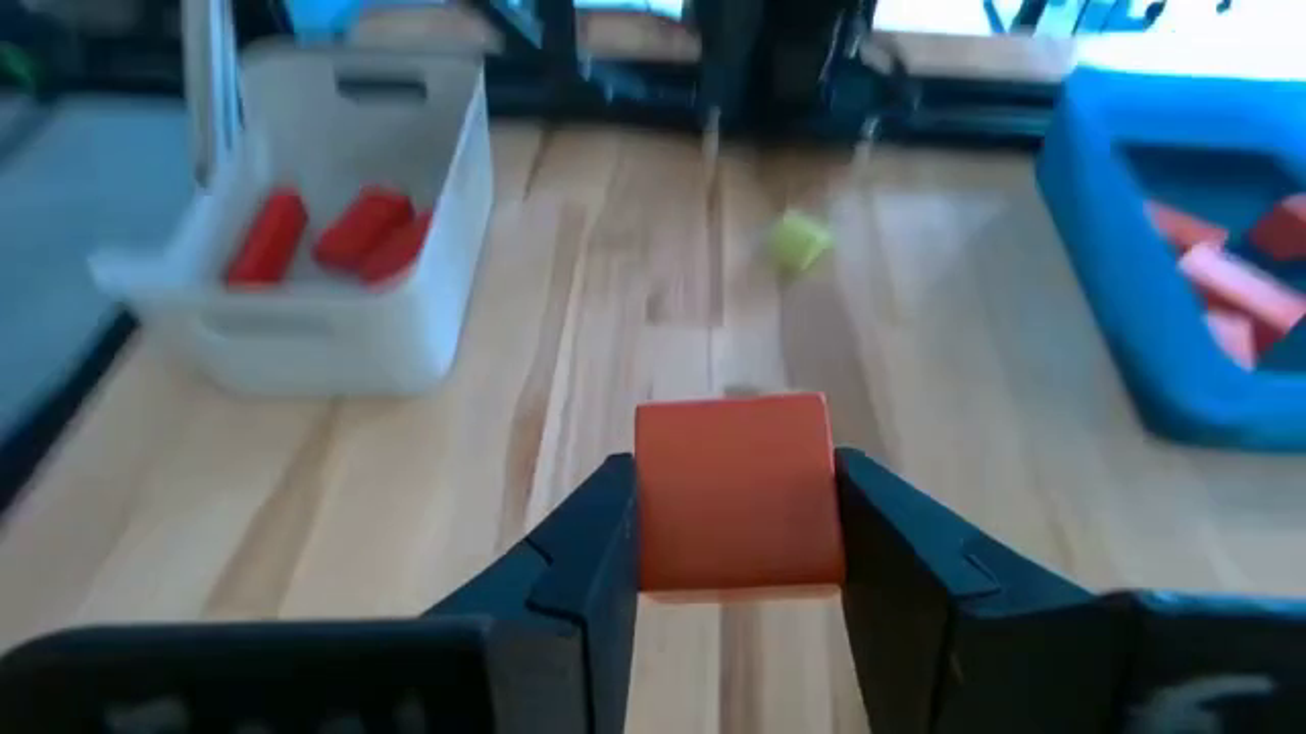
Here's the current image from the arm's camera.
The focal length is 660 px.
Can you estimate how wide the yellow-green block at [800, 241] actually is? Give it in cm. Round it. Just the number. 3
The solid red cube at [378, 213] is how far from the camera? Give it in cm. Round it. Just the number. 39
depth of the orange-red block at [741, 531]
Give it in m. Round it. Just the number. 0.10
